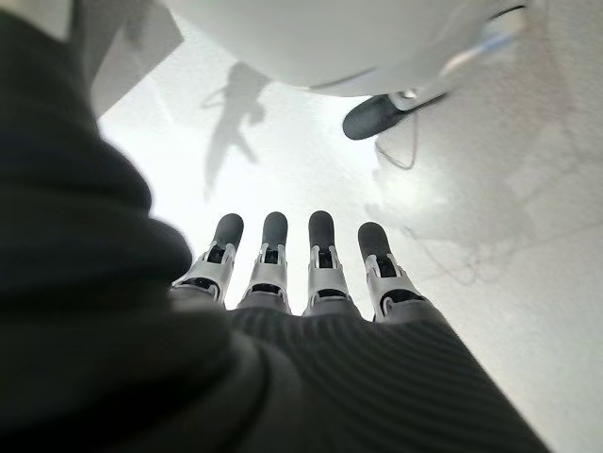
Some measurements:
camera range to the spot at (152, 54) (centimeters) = 58.8
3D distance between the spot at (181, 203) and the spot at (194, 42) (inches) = 12.9
